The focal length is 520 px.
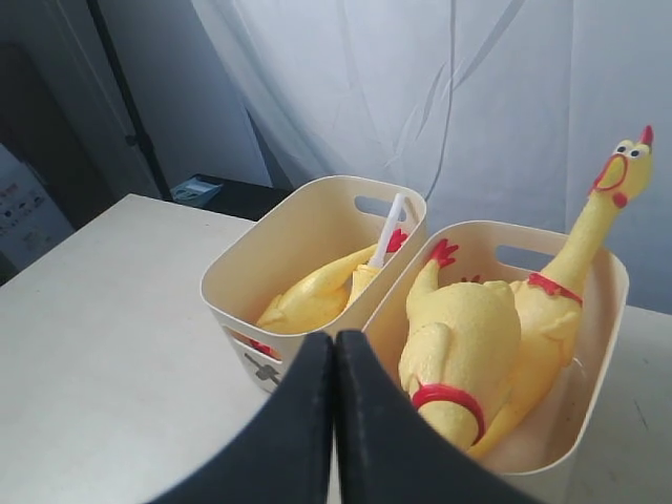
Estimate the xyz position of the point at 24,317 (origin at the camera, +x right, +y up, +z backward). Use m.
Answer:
(-0.469, -0.132, -0.792)

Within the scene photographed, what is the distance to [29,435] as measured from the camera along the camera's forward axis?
61.1 centimetres

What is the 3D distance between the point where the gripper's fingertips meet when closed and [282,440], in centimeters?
4.7

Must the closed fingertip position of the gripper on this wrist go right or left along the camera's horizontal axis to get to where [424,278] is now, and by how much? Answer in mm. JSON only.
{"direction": "right", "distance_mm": 83}

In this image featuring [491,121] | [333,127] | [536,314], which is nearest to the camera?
[536,314]

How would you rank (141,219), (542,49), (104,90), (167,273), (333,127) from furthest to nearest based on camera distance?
(104,90)
(141,219)
(333,127)
(167,273)
(542,49)

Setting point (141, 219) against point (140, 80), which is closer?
point (141, 219)

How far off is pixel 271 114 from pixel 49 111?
1.110 metres

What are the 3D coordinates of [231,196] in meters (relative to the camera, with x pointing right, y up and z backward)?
(-0.264, 0.086, -1.332)

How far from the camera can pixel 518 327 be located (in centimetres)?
40.3

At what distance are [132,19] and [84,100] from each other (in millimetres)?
586

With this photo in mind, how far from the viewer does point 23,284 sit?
2.837 feet

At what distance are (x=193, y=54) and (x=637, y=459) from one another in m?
1.082

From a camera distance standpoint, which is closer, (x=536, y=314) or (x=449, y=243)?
(x=536, y=314)

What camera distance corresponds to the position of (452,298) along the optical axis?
1.309ft

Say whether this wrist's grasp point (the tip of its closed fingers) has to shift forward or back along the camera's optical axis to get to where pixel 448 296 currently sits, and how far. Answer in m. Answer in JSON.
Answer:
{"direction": "forward", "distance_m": 0.282}

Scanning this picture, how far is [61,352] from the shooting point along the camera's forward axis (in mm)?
713

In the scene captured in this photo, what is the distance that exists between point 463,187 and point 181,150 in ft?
2.986

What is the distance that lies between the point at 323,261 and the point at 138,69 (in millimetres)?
909

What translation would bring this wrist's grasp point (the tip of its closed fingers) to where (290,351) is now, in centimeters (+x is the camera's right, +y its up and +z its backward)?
(-3.9, -7.8, -34.8)

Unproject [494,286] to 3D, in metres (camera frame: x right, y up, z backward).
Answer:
(0.127, -0.044, -0.412)

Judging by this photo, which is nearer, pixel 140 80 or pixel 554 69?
pixel 554 69

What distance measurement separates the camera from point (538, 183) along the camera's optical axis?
27.62 inches

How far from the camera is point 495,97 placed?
66.2 cm

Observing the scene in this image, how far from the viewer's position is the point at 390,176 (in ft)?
2.837

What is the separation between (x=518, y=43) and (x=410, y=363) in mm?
420

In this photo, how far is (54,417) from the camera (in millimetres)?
625
